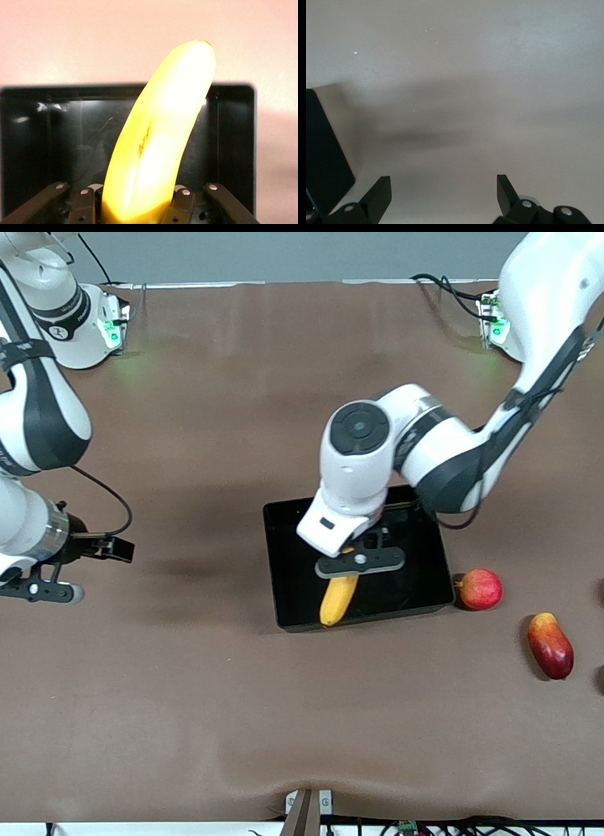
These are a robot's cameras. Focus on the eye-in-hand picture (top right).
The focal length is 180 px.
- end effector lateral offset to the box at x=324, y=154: left 231 mm
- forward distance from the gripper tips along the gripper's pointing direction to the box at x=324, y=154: 166 mm
